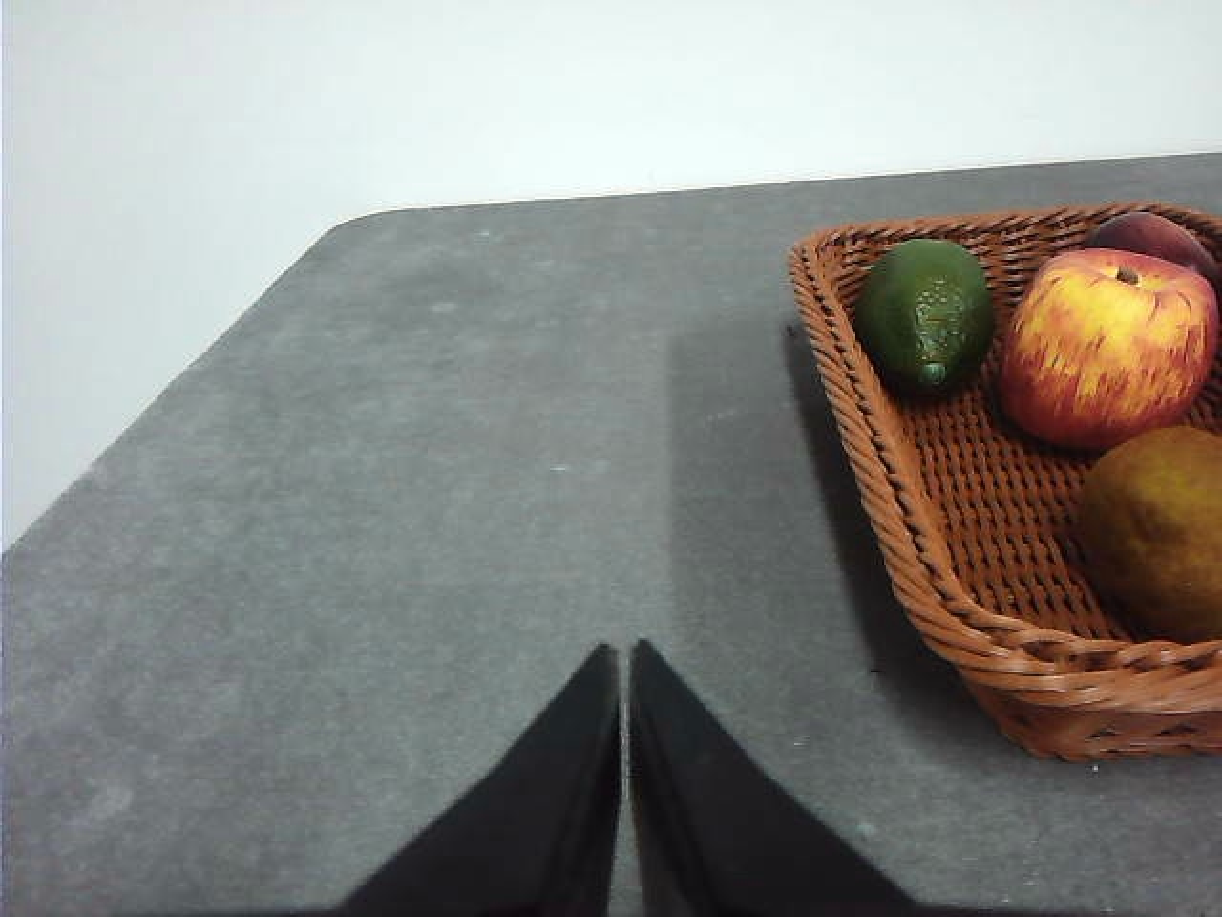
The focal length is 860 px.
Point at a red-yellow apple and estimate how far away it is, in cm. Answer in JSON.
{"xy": [1110, 348], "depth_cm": 29.5}
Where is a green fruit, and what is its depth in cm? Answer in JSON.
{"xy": [923, 310], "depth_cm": 34.9}
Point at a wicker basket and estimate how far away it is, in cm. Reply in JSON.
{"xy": [969, 501], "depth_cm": 31.5}
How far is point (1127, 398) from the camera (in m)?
0.299
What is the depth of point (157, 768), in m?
0.258
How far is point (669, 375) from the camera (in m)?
0.442
